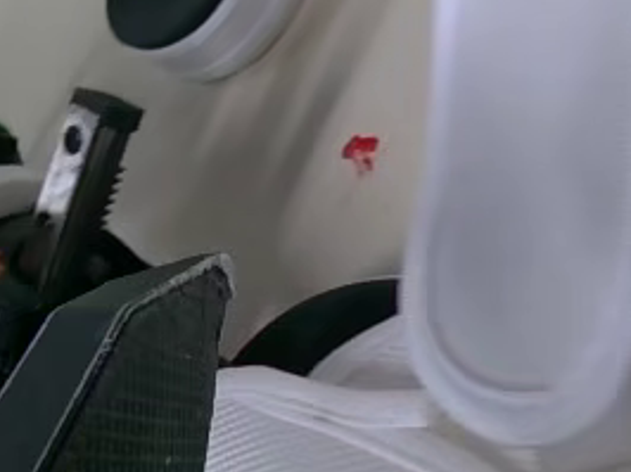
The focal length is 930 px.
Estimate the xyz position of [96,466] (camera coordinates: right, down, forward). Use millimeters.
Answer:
(-16, 17, 71)

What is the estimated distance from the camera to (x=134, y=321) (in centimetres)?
8.0

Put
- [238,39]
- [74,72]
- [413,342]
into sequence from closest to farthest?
[413,342] → [238,39] → [74,72]

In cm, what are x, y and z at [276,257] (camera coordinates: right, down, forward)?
(-0.9, 0.6, 24.4)

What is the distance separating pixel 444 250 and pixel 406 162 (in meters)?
0.063

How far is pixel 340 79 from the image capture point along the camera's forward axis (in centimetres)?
24.6

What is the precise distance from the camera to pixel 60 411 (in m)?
0.069

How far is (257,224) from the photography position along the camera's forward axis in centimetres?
25.5

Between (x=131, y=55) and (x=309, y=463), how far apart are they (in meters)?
0.223

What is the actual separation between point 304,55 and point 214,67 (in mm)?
33

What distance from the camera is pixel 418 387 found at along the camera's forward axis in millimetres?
153

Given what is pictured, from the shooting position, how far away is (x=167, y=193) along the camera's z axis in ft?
0.963

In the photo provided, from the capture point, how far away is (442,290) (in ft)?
0.509

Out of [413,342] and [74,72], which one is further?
[74,72]

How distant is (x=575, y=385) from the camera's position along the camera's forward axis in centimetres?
12.7

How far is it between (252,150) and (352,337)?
0.085m

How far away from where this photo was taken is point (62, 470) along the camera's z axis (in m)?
0.067

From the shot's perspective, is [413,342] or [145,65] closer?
[413,342]

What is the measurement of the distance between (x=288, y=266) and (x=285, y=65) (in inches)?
2.46

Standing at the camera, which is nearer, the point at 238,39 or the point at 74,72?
the point at 238,39

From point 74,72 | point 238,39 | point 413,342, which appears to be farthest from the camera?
point 74,72

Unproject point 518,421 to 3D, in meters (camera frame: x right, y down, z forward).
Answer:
(0.029, 0.026, 0.130)
